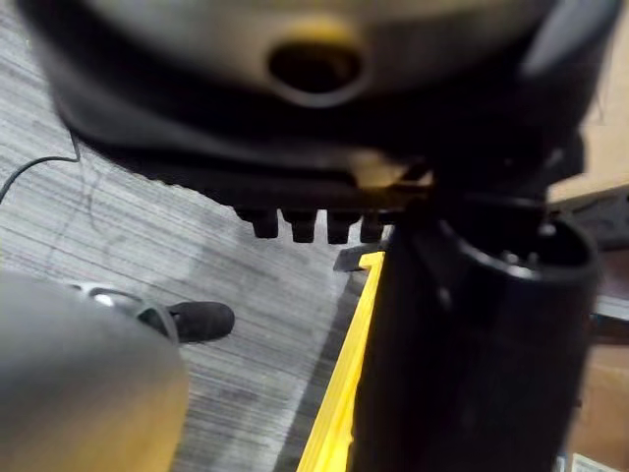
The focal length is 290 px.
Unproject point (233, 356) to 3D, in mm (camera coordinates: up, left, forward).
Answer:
(-223, 200, 628)

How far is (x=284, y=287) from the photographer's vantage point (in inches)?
26.46

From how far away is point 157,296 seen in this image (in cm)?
57.5

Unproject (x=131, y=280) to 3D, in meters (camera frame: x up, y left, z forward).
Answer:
(-0.054, 0.375, 0.563)

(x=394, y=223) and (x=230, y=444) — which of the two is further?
(x=230, y=444)

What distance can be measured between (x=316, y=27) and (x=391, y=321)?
0.176 feet

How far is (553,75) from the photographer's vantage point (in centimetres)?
4.1

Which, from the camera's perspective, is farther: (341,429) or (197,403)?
(197,403)

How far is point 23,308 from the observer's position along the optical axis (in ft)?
0.35

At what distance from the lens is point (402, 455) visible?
0.06 m

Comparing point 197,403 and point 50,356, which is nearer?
point 50,356

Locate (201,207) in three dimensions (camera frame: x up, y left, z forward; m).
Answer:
(0.092, 0.259, 0.608)

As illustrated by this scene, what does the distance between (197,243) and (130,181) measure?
166 millimetres

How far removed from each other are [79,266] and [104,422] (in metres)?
0.56

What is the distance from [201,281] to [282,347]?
0.757 feet

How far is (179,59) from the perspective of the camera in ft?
0.14

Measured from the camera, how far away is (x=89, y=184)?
0.54 m

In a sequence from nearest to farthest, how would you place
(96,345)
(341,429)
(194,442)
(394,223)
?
(394,223)
(96,345)
(341,429)
(194,442)

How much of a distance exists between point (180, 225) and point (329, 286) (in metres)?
0.36

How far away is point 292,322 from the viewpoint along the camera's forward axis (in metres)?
0.68

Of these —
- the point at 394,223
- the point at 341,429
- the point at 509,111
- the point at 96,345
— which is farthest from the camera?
the point at 341,429

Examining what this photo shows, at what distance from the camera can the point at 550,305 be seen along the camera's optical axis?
4.6cm

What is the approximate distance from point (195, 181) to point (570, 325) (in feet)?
0.24
